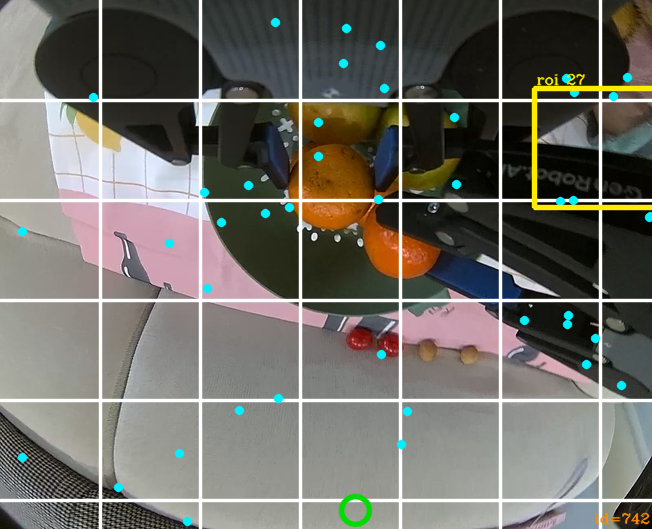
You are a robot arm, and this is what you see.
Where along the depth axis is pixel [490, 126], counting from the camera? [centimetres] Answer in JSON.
{"result_cm": 6.4}

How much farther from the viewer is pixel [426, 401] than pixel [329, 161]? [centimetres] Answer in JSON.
{"result_cm": 20.8}

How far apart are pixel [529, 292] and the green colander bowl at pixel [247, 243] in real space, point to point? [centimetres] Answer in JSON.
{"result_cm": 17.4}

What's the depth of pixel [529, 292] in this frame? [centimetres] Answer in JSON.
{"result_cm": 11.5}

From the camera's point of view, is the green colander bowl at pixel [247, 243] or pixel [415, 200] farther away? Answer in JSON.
{"result": "green colander bowl at pixel [247, 243]"}

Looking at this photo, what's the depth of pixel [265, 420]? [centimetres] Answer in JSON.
{"result_cm": 29.7}

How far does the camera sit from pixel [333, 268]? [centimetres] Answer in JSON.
{"result_cm": 24.6}

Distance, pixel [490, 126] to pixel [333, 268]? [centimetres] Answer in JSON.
{"result_cm": 19.1}

